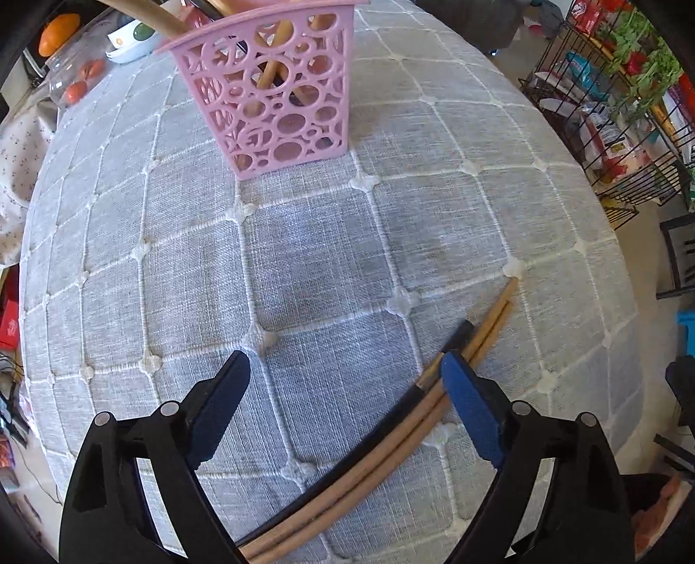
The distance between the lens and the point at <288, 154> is 5 inches.
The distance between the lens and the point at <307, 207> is 6 inches.
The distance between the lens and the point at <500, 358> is 5 inches.
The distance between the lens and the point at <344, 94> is 4 inches.
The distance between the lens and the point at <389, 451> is 4 inches.
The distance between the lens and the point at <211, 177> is 6 inches.
